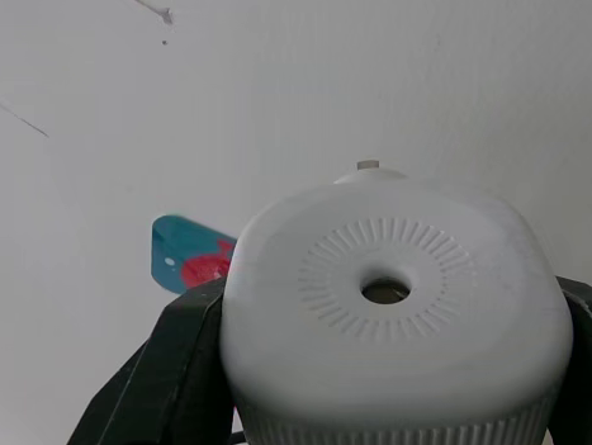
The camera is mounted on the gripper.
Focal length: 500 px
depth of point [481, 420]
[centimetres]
6.5 cm.
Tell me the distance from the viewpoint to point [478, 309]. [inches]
2.8 in.
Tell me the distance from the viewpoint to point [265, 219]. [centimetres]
9.4 cm.
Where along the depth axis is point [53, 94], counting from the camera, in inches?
12.1 in.
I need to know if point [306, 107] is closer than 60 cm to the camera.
Yes.
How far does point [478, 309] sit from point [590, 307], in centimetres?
1.7 cm.
